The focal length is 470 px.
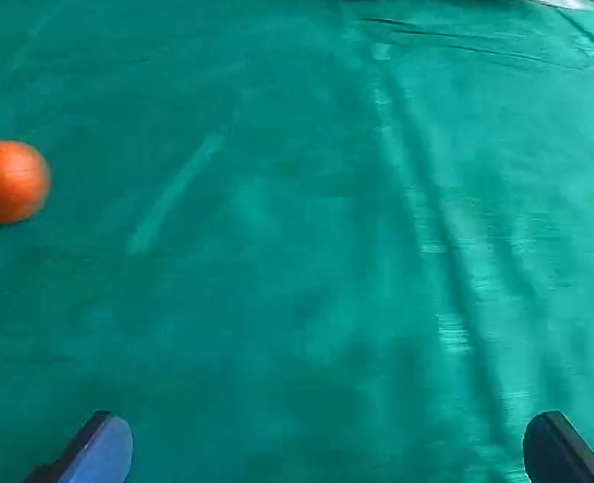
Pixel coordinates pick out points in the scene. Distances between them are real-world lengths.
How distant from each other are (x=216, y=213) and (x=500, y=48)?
24.6 cm

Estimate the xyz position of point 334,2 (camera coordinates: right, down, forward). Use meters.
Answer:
(0.026, -0.182, 0.321)

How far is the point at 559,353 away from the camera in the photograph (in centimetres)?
13.1

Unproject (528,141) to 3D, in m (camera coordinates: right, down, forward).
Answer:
(0.115, -0.052, 0.210)

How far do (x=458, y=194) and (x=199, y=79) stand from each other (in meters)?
0.14

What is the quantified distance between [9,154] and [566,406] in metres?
0.21

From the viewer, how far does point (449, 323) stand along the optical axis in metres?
0.14

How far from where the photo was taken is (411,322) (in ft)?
0.46

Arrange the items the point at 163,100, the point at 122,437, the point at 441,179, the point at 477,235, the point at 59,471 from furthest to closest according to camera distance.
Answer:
1. the point at 163,100
2. the point at 441,179
3. the point at 477,235
4. the point at 122,437
5. the point at 59,471

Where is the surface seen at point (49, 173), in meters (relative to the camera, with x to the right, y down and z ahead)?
(-0.108, -0.031, 0.182)

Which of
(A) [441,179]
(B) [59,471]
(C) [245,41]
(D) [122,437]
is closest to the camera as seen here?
(B) [59,471]

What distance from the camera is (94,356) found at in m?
0.13

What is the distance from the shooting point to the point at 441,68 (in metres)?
0.26

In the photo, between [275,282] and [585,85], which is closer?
[275,282]

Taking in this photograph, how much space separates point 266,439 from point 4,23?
0.41m

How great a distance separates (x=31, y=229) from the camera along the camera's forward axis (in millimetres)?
160

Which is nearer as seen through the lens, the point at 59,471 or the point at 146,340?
the point at 59,471

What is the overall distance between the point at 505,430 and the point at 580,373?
0.120ft

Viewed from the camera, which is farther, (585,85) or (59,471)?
(585,85)

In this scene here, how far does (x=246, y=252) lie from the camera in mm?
155

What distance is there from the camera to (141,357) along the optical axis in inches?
5.03

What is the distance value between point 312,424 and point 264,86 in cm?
17.0

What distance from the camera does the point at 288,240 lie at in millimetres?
159
